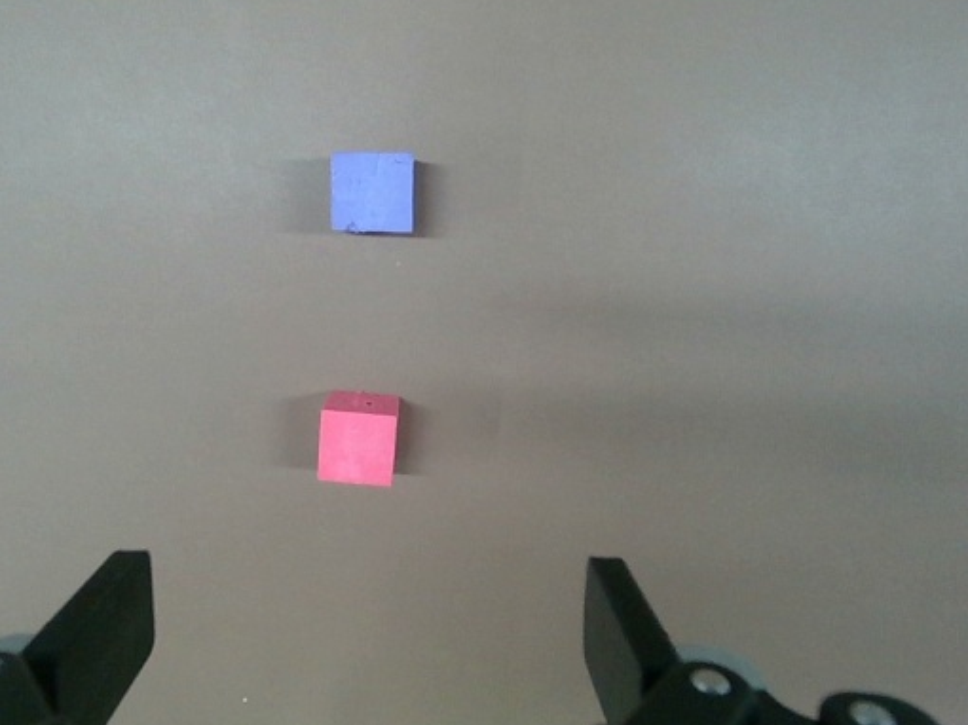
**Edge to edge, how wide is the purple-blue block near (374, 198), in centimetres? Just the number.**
6.5

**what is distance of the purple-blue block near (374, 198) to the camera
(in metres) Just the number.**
0.552

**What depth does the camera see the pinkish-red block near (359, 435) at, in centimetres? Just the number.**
58.1

